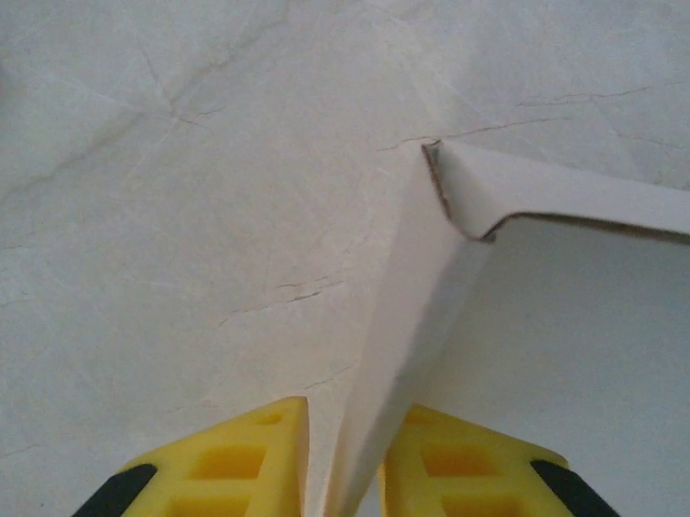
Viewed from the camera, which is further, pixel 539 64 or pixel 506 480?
pixel 539 64

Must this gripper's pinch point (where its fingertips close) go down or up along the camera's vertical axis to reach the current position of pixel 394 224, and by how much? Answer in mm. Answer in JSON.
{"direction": "up", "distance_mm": 47}

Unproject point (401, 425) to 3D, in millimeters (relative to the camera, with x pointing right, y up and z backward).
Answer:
(11, -30, -76)

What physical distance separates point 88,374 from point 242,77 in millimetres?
103

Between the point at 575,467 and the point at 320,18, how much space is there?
0.565ft

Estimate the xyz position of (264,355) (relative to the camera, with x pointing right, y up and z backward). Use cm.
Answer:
(-2.3, -2.9, -13.0)

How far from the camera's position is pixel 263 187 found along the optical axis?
0.442 ft

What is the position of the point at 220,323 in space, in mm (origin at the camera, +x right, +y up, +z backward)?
(-36, -19, -129)

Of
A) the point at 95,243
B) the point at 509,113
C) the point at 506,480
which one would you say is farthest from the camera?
the point at 509,113

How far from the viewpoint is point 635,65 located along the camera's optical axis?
0.521 ft

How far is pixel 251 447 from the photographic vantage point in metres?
0.070

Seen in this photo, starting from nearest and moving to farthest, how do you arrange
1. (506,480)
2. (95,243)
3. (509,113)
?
(506,480) → (95,243) → (509,113)

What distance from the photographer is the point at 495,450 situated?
0.067 meters

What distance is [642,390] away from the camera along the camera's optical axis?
0.137 meters

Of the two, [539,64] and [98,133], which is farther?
[539,64]

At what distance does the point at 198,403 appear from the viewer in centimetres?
12.6

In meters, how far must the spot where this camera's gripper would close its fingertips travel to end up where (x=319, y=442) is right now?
0.042

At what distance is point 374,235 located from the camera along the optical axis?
138 millimetres

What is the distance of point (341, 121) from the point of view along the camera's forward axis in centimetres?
14.0

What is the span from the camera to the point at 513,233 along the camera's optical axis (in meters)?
0.123

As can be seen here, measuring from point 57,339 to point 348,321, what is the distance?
0.086 m

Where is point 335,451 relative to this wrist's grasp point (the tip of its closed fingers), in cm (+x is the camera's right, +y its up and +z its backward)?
(-0.2, -2.1, -3.0)

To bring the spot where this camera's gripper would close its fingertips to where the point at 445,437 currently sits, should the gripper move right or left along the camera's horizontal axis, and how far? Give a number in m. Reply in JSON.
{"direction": "right", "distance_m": 0.017}

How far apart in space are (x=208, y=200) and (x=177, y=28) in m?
0.058

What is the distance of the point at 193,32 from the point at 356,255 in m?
0.090

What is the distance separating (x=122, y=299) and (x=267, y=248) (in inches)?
1.80

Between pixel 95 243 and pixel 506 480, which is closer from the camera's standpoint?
pixel 506 480
